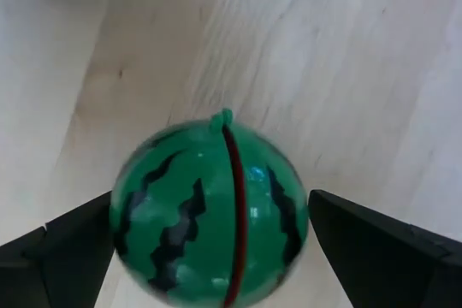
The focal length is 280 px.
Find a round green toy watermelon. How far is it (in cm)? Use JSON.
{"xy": [209, 214], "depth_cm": 6.9}
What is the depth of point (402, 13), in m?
0.117
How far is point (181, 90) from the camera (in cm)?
12.9
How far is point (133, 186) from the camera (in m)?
0.076
